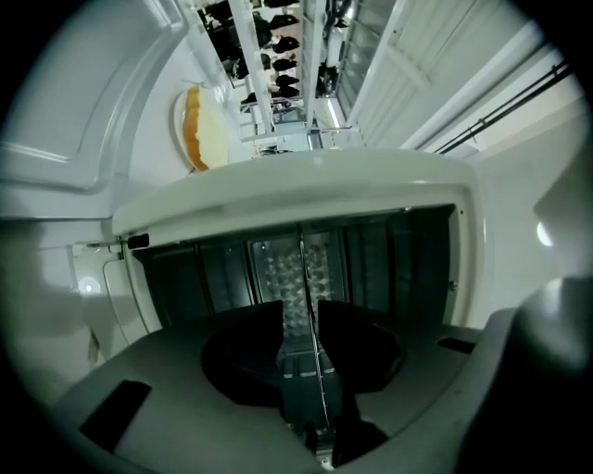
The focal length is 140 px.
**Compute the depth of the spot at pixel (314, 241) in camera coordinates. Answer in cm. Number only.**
29.7

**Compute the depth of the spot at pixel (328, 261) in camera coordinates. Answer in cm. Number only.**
29.8

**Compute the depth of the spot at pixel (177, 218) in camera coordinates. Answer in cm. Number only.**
5.1

